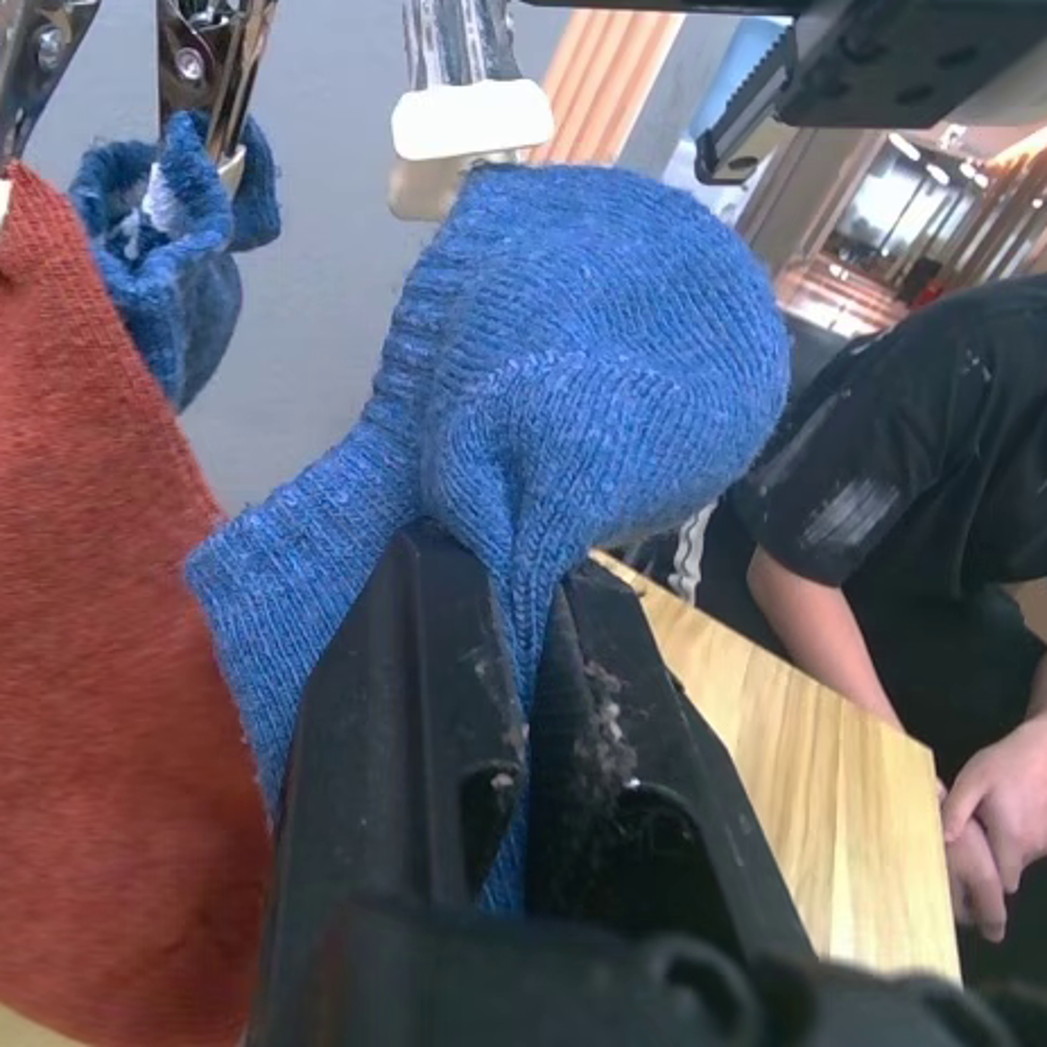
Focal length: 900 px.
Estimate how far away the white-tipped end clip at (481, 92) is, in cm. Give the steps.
Physical span ~ 1.9 cm
Edges: (403, 92), (543, 92)
Span in the image = 543 - 403 = 140 px
Distance = focal length * physical span / span in the image = 900 * 1.9 / 140 = 12.2 cm
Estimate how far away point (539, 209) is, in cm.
10.7
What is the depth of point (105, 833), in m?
0.13
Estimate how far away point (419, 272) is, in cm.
10.9
